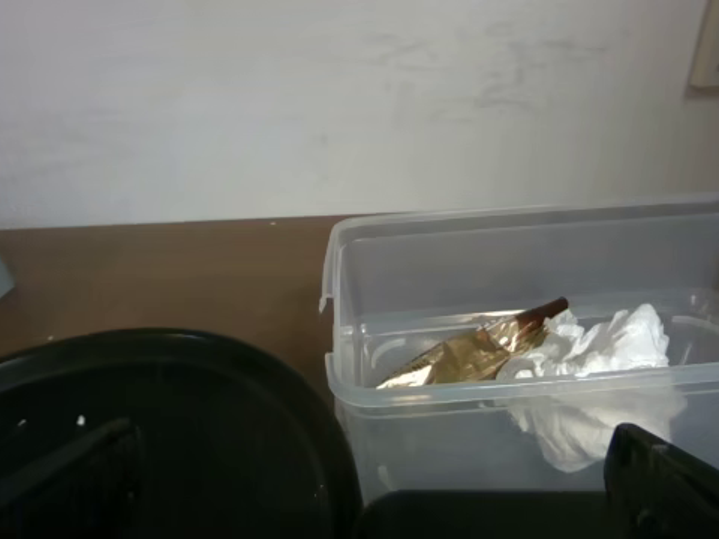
Prompt: How far into the scene is the spot at (547, 237), counting from the camera? Report lengths in centimetres.
Response: 36.1 cm

Prompt: Given the spot at (0, 282) and the spot at (195, 232), return the one closer to the camera.
Response: The spot at (0, 282)

Prompt: The spot at (367, 166) — depth? Report lengths in centimetres.
Response: 59.8 cm

Prompt: Is the distance from the camera to the spot at (575, 497) smaller than the distance from the camera to the spot at (487, 87)? (yes/no)
Response: Yes

Prompt: Could you estimate how far the spot at (589, 223) is from the camera? Report lengths in centimetres.
Response: 35.8 cm

Prompt: Between the spot at (367, 166) and the spot at (487, 87), how far is it? Report lengths in centimetres.
Response: 16.5 cm

Prompt: How far would I have to move to get from the spot at (0, 282) to the spot at (589, 223) in a straight line? Report lengths in centimetres.
Response: 55.9 cm

